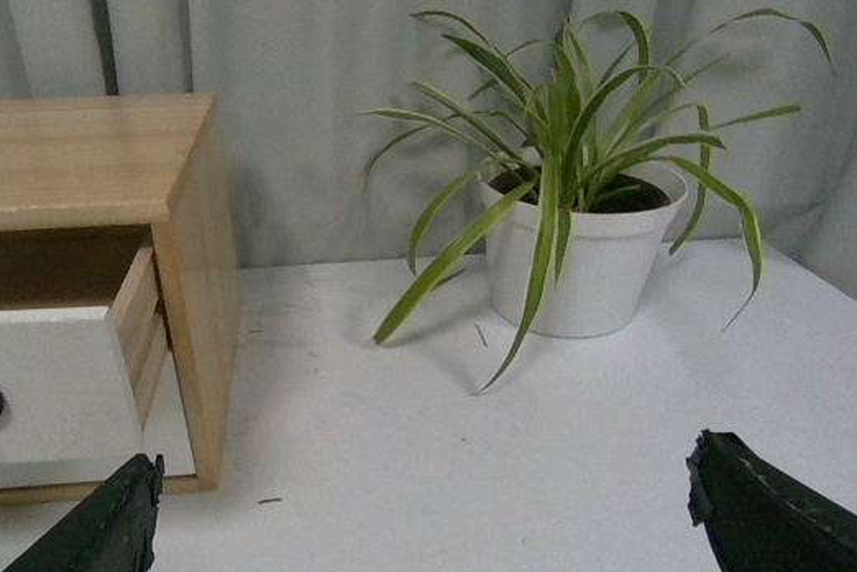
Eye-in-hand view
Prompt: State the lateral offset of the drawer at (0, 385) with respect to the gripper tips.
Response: 15.8 centimetres to the left

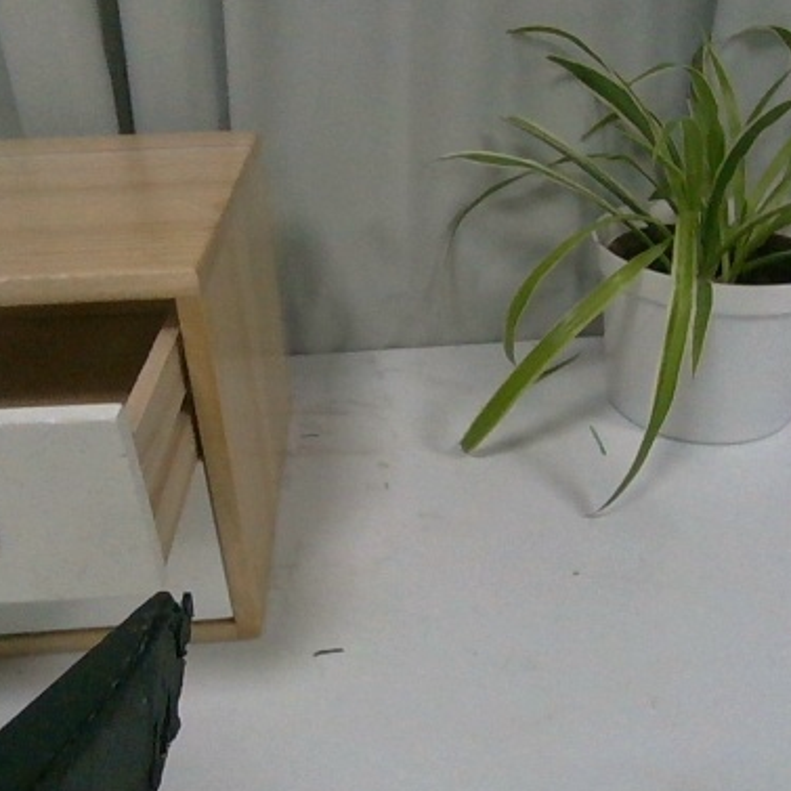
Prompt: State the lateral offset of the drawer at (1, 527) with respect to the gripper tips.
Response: 15.5 centimetres to the left

